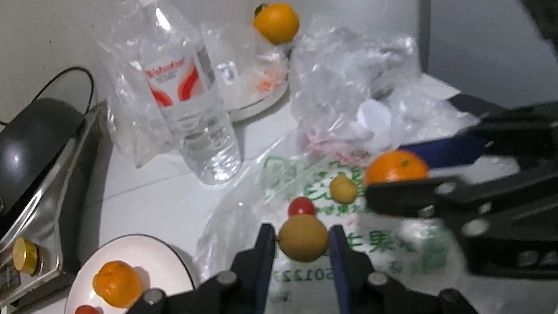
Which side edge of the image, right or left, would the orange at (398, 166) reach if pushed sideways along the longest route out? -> left
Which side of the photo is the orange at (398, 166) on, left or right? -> right
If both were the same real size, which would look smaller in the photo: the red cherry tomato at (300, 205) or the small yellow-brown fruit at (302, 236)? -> the red cherry tomato
